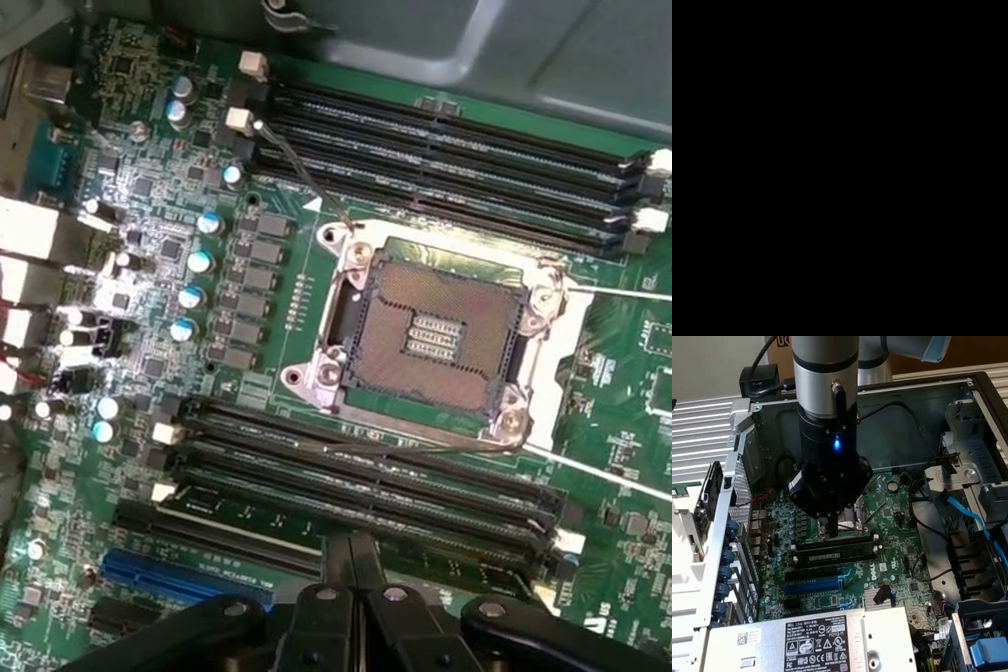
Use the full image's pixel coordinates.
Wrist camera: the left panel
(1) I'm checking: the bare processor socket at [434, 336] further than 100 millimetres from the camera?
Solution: yes
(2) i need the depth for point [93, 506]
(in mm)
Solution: 214 millimetres
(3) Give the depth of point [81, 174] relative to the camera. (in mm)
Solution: 213 millimetres
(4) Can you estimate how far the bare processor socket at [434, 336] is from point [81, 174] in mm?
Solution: 152 millimetres
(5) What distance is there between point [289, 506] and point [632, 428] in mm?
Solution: 133 millimetres
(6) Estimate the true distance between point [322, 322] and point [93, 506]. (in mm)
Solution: 118 millimetres
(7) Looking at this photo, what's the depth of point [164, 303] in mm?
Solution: 213 millimetres
